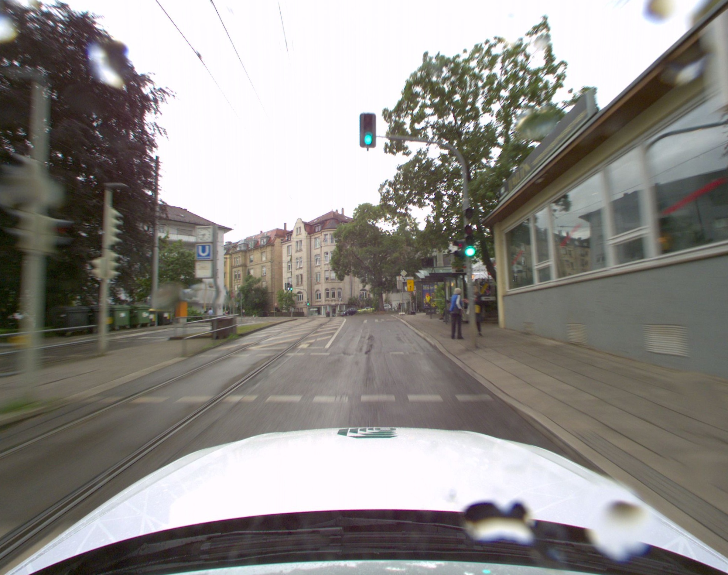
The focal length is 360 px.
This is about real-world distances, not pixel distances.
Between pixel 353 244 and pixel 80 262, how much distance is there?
133 feet

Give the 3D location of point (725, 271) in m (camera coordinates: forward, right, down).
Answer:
(4.92, 4.92, -0.22)

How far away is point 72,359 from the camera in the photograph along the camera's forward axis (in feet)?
36.7

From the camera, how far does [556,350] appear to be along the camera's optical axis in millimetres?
8371

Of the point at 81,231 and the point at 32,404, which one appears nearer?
the point at 32,404

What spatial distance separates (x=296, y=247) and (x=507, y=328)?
6945 centimetres

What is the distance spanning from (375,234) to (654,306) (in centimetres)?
4349

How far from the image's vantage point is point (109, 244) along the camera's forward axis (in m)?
10.9

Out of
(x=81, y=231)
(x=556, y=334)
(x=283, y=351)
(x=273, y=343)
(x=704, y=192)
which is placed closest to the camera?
(x=704, y=192)

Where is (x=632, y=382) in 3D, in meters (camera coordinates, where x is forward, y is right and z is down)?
(5.57, 4.15, 1.45)

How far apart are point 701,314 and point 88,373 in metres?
12.1

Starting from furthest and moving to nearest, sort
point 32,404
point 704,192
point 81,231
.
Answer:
point 81,231
point 32,404
point 704,192

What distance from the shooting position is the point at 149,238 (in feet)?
73.9

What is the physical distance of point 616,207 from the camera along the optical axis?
7.78m

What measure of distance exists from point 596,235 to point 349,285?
2622 inches

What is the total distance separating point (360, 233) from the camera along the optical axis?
158ft

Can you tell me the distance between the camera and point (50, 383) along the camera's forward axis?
7.56 m

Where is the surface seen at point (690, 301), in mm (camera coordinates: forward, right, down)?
(5478, 4961, 209)

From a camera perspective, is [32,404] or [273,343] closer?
[32,404]

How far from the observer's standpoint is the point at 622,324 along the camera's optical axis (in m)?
6.98

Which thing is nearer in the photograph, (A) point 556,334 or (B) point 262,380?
(B) point 262,380

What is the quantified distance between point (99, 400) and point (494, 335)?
10349mm

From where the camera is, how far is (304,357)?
9506mm
